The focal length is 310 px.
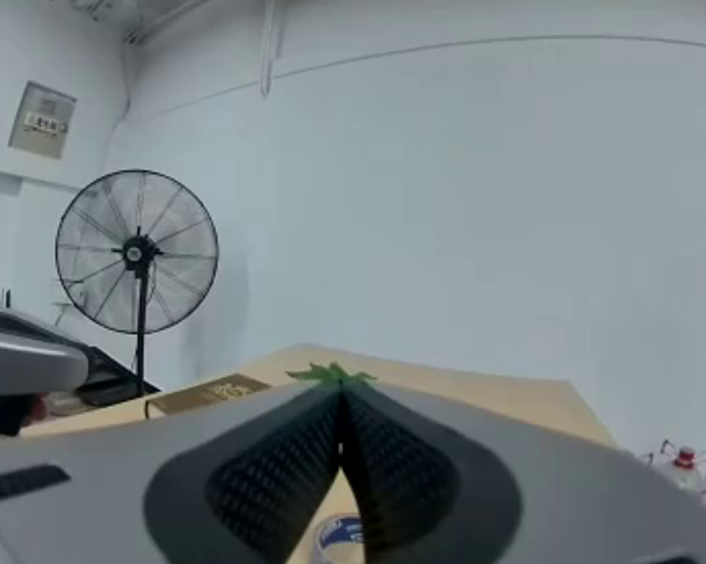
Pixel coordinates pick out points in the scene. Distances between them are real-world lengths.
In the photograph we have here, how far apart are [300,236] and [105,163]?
2175mm

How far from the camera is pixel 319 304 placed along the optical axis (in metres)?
1.382

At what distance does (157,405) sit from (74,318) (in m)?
2.595

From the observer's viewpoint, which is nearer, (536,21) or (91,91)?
(536,21)

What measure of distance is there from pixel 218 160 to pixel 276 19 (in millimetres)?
983

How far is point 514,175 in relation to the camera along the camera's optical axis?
1.050 m

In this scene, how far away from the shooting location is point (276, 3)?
1434mm

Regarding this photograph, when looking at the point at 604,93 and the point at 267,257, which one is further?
the point at 267,257

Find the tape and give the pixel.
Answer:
(335, 544)

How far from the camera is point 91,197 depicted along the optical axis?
1.097 meters

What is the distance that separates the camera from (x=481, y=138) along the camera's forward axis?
42.87 inches

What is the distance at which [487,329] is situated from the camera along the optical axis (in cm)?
110.4

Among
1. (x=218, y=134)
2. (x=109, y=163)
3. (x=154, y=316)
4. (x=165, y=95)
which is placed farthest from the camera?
(x=109, y=163)

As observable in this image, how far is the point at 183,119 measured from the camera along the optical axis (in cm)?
175.8

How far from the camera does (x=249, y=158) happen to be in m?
1.539

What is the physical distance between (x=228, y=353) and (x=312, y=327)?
0.570 metres

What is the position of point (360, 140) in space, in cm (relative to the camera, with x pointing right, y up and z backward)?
(3.6, 63.2, -129.1)

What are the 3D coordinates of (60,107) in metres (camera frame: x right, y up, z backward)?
(-2.356, 1.291, -1.631)
